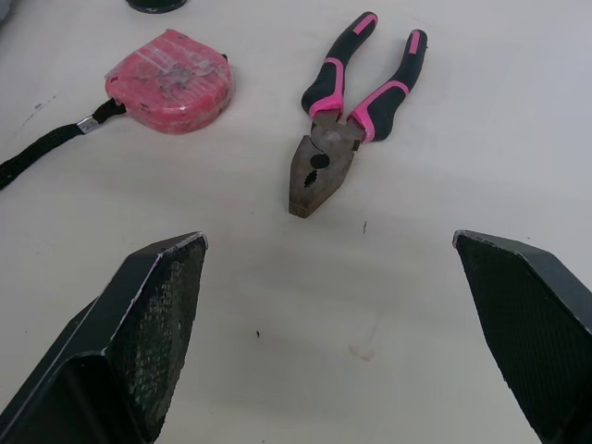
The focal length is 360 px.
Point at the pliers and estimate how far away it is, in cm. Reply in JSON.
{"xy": [321, 162], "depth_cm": 18.3}
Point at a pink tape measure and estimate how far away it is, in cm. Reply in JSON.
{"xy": [173, 83], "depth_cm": 19.4}
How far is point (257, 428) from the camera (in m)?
0.11
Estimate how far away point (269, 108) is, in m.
0.20
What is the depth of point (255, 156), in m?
0.18
